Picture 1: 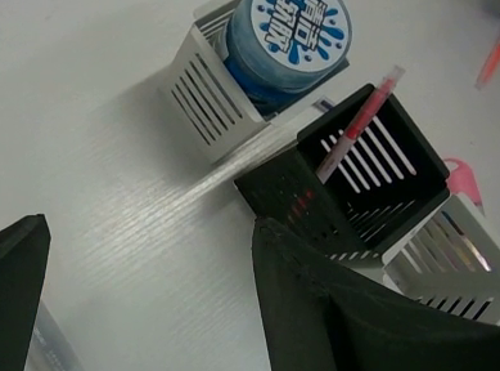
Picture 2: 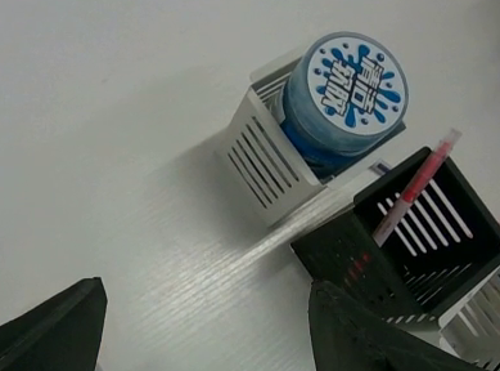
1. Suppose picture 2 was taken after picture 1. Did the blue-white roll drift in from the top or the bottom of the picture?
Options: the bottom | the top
the top
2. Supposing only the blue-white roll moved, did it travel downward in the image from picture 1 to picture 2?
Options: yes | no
yes
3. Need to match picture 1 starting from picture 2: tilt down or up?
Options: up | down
down
